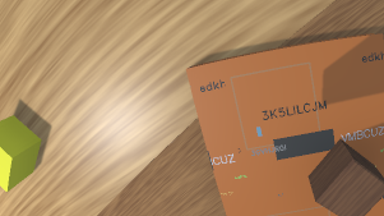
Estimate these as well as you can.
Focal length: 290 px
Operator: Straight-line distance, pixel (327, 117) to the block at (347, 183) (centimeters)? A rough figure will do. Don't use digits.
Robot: four centimetres
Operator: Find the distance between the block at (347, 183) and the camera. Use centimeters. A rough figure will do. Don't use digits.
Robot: fourteen centimetres
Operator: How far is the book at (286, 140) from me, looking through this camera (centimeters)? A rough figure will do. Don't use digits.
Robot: seventeen centimetres
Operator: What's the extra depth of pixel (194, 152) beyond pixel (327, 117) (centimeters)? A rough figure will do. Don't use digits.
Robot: four centimetres
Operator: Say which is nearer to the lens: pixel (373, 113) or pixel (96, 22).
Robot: pixel (373, 113)
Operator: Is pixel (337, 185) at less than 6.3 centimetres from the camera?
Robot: no
